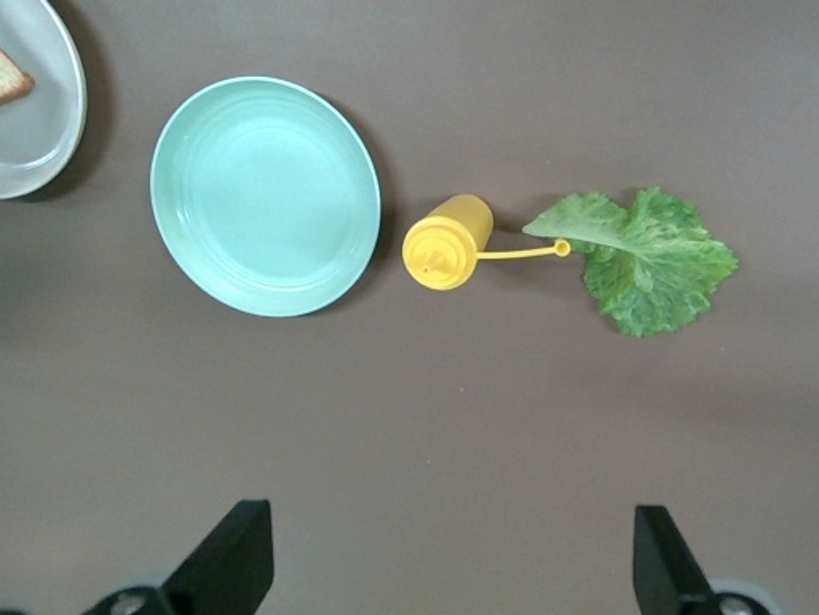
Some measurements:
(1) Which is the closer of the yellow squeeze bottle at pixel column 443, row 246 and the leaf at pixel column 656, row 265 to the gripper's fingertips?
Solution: The yellow squeeze bottle
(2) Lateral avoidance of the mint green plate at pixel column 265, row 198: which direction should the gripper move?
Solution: Right
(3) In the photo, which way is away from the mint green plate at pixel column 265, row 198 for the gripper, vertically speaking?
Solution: Down
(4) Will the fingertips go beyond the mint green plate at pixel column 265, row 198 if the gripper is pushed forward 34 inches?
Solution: Yes
